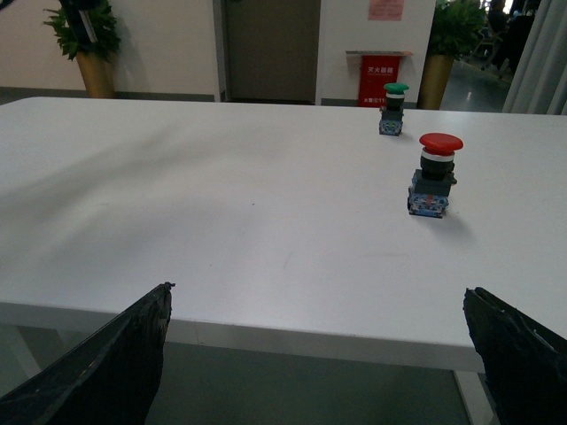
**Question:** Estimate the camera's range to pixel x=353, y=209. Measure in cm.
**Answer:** I'd say 36.2 cm.

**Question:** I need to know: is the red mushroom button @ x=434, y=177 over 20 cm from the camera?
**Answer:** yes

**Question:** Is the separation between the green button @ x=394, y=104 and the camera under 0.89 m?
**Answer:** yes

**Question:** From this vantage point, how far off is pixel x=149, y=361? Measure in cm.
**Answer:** 8.6 cm or so.

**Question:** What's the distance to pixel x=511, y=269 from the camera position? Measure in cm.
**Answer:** Close to 28.0 cm.

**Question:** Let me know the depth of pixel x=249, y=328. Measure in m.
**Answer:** 0.232 m or so.

